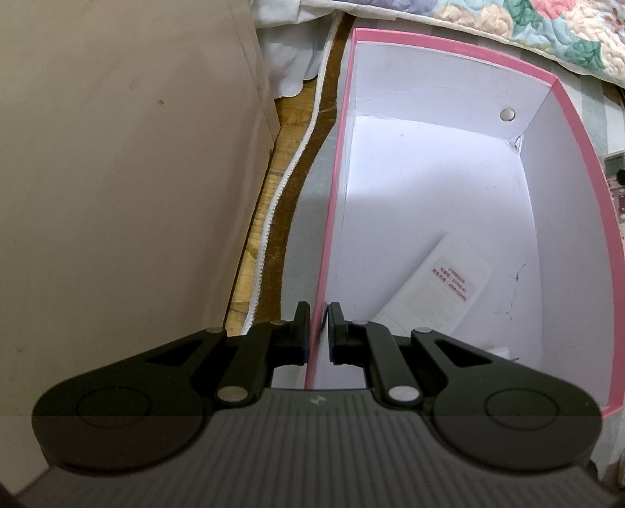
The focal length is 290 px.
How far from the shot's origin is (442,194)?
257mm

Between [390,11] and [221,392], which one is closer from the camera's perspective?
[221,392]

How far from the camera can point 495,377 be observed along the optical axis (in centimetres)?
6.1

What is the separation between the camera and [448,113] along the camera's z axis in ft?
0.83

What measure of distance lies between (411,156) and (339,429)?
0.27 meters

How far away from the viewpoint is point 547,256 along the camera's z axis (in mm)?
218

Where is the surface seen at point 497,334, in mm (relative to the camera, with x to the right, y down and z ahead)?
(151, 69, 209)

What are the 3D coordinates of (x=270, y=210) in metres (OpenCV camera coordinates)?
(-0.044, -0.040, 0.284)

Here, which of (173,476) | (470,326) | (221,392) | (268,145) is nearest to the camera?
(173,476)

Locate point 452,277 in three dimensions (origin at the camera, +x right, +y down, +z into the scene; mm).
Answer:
(109, 20, 221)

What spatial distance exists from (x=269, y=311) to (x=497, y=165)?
0.888 feet

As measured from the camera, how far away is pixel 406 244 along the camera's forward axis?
0.797 feet

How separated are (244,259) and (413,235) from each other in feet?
0.50

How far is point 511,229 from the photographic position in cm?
24.3

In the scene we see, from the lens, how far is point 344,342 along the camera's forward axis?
0.323 ft

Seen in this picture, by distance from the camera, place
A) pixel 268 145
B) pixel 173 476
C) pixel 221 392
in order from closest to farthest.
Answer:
1. pixel 173 476
2. pixel 221 392
3. pixel 268 145

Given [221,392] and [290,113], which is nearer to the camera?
[221,392]

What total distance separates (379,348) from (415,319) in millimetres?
140

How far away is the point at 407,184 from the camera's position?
10.30 inches

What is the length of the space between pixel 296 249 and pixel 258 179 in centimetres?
8.8

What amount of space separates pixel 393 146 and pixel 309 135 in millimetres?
95

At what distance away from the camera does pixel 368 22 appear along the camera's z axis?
0.28 m
